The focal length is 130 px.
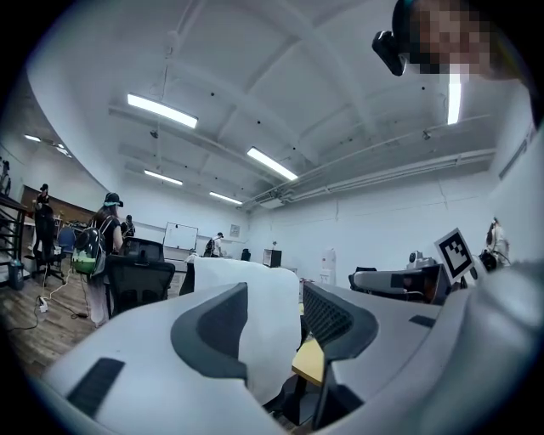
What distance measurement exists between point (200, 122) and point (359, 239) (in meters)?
4.88

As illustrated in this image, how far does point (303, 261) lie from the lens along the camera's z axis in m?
3.88

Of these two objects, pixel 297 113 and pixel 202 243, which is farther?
pixel 202 243

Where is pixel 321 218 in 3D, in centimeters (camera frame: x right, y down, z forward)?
(149.5, 3.5, 379.9)

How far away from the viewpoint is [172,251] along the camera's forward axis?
13.827 ft

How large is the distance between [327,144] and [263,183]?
267.5cm

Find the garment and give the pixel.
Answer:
[264, 327]

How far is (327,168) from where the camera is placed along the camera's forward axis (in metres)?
3.60

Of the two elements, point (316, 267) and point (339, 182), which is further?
point (316, 267)

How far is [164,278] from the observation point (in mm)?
849

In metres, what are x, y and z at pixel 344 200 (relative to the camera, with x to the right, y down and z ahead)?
(2.049, -0.479, 3.381)

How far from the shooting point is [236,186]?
5211 mm

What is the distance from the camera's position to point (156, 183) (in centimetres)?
403.3

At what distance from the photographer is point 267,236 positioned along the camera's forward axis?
5.41m

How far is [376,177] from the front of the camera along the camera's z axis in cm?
231.8

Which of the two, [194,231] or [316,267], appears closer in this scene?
[316,267]

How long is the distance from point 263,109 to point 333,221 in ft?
10.93

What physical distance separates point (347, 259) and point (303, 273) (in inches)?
56.40
